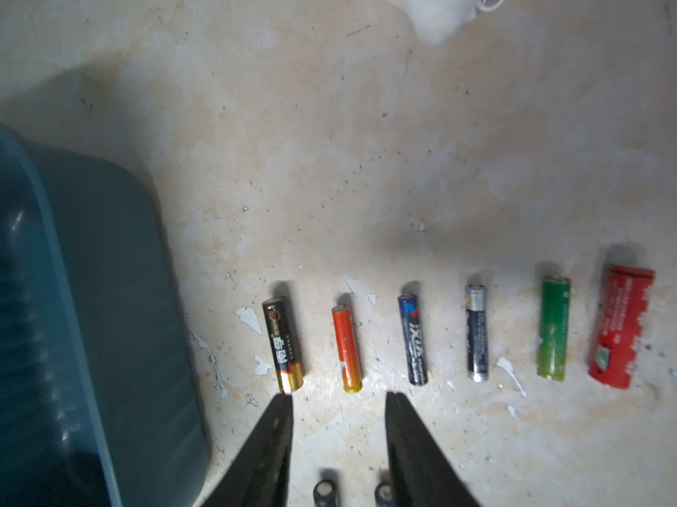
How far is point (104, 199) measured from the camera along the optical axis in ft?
0.466

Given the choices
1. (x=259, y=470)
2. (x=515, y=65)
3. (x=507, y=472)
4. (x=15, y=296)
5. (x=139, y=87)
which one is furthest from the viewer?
(x=15, y=296)

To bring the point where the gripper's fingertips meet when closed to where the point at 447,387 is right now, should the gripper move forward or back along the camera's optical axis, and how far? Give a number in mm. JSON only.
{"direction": "forward", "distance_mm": 57}

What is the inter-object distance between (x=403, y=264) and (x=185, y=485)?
17.2 cm

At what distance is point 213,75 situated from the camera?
0.531 feet

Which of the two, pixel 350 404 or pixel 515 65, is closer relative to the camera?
pixel 515 65

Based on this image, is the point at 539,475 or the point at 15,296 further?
the point at 15,296

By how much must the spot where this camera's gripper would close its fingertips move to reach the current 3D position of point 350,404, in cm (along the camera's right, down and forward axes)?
(0.6, 3.1, 7.0)

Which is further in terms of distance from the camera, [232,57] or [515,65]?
[232,57]

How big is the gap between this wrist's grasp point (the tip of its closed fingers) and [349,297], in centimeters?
6.9

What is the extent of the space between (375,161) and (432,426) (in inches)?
5.30

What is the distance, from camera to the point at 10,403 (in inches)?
7.65

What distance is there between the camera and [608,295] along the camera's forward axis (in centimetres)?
12.6

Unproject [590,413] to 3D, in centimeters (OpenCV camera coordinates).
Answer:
(11.7, 7.0, 13.9)

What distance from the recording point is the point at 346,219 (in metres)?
0.154

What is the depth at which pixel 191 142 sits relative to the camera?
0.558ft

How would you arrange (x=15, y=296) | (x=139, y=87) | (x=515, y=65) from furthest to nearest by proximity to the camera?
(x=15, y=296), (x=139, y=87), (x=515, y=65)

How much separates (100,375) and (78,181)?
8.7cm

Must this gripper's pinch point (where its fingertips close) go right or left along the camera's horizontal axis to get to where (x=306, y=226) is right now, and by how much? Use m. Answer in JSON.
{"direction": "left", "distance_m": 0.018}

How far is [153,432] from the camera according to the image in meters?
0.146

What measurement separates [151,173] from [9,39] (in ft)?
0.505

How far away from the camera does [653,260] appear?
12.7 cm

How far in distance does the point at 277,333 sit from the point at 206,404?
0.085 meters

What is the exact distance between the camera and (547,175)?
5.18 inches

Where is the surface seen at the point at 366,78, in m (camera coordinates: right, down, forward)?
(0.014, -0.083, 0.144)

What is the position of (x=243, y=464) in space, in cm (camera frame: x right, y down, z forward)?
(-2.2, 4.5, 6.4)

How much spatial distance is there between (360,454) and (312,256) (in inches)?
4.36
